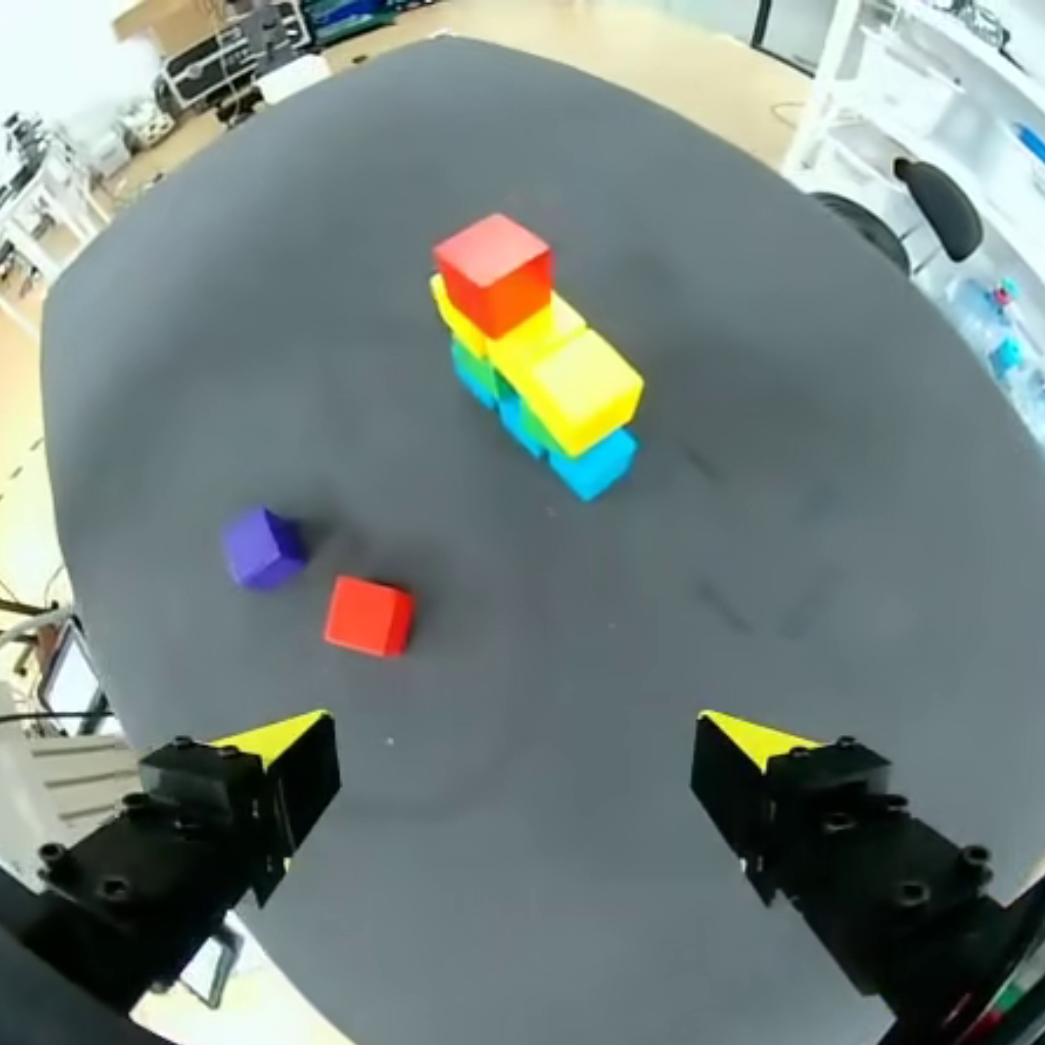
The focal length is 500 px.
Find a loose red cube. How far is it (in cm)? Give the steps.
Location: (371, 615)
Edge pixels: (362, 651), (377, 582)
Size in pixels = √((377 − 362)² + (651 − 582)²) = 71 px
Real size ≈ 3.1 cm
Depth = focal length × real size / size in pixels = 500 × 3.1 / 71 = 21.8 cm
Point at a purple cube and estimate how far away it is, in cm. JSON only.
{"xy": [263, 547], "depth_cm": 21.6}
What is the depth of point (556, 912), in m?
0.200
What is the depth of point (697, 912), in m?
0.196
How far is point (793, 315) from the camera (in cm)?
27.3
